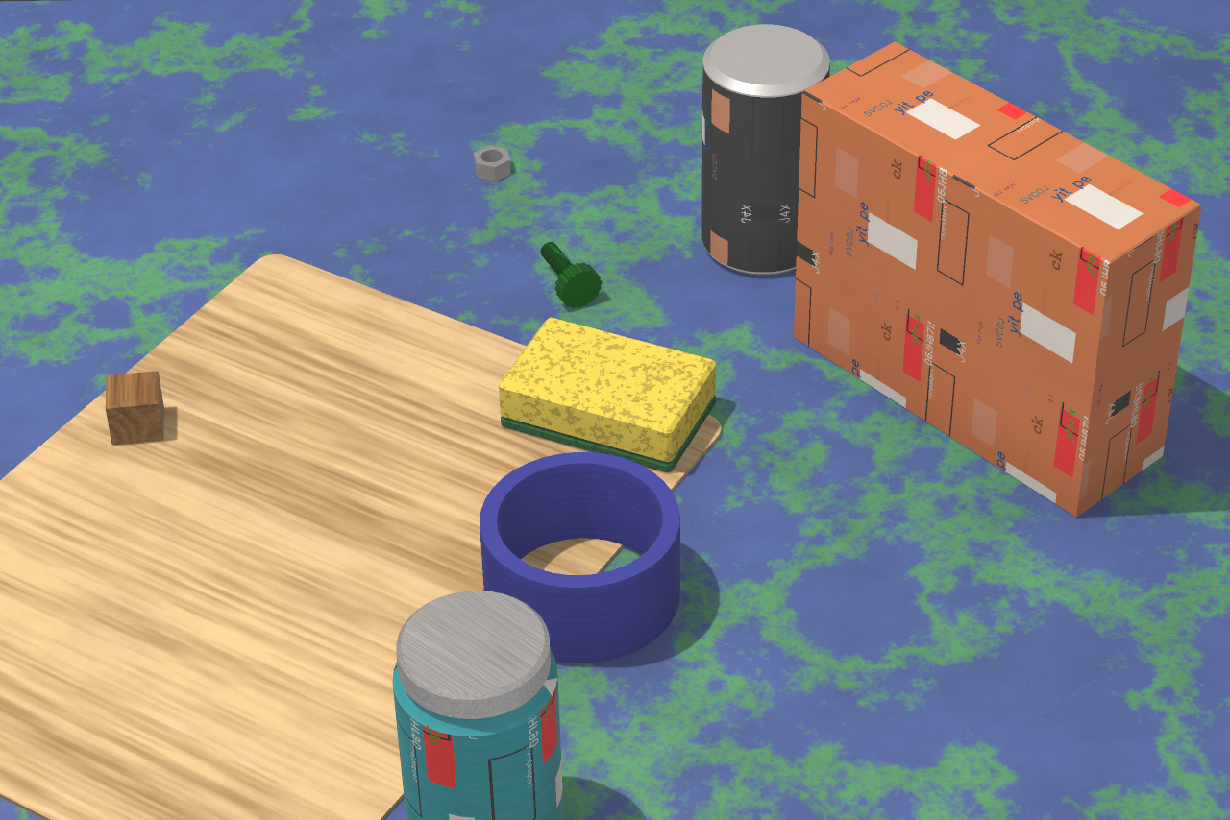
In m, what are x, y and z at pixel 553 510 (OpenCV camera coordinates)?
(-0.029, 0.048, 1.263)

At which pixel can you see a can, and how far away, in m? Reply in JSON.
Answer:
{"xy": [755, 144], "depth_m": 1.380}

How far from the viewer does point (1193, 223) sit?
4.014 feet

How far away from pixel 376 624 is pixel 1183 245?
0.412 m

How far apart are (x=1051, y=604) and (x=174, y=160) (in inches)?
23.18

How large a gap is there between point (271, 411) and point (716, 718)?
1.007 feet

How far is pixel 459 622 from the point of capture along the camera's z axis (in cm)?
107.7

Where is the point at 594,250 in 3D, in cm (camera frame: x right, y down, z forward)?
(-1.1, -8.8, 145.9)

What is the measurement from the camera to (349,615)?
124.0cm

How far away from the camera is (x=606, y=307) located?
1419 millimetres

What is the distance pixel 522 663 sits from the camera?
3.476 ft

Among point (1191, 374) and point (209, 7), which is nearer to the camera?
point (1191, 374)

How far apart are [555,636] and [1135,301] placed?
306 millimetres

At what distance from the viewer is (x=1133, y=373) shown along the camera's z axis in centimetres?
125.5

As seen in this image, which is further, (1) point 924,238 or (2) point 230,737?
(1) point 924,238

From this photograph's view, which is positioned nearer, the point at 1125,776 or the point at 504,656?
the point at 504,656

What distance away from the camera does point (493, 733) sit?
41.64 inches

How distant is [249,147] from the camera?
5.052 ft
